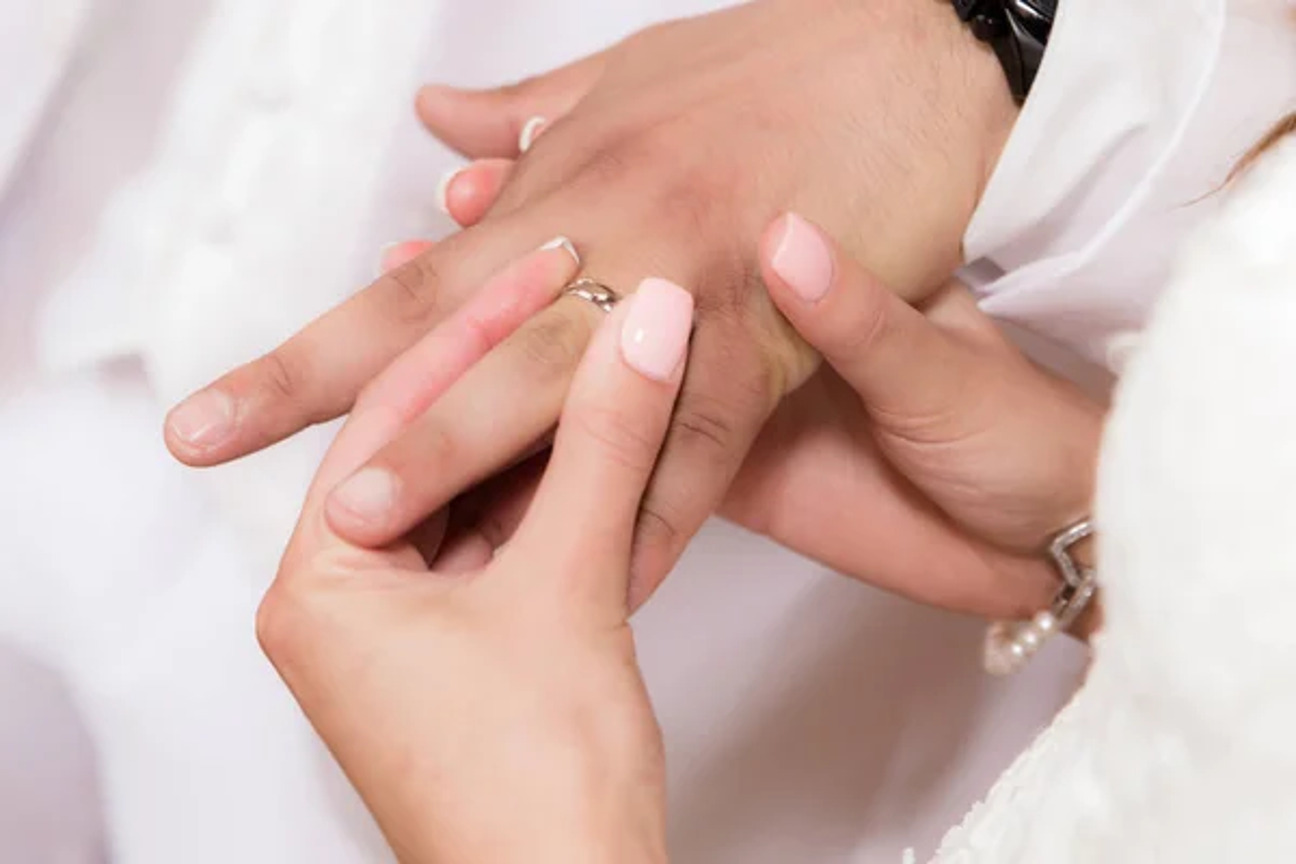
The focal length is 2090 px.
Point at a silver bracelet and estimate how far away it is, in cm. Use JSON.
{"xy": [1050, 618], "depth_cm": 43.3}
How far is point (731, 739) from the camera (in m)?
0.460
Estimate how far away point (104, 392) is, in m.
0.446
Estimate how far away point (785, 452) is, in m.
0.424
